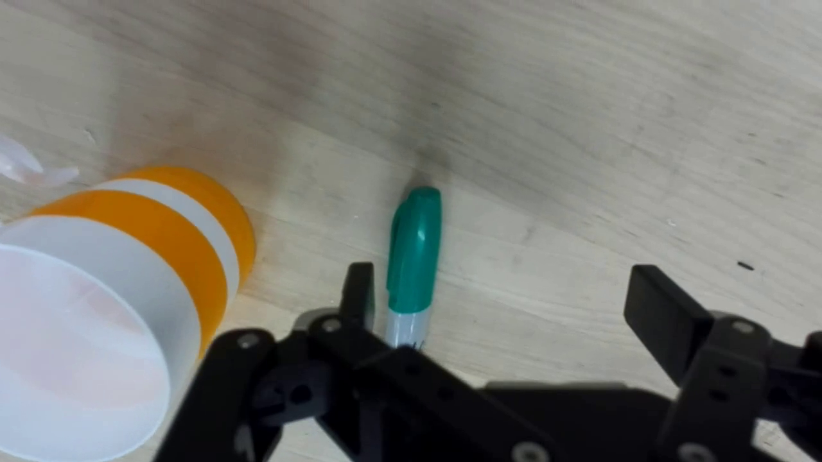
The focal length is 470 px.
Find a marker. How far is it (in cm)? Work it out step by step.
Pixel: (413, 263)
Edges: (388, 264), (437, 269)
Size in pixels = √((437 − 388)² + (269 − 264)²) = 49 px
Actual size ≈ 2.0 cm
Depth = focal length × actual size ÷ size in pixels = 470 × 2.0 ÷ 49 = 19.2 cm
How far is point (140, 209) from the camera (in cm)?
14.7
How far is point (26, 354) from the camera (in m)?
0.15
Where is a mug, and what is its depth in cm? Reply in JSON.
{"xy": [144, 276], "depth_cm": 12.8}
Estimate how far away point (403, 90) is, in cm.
17.8
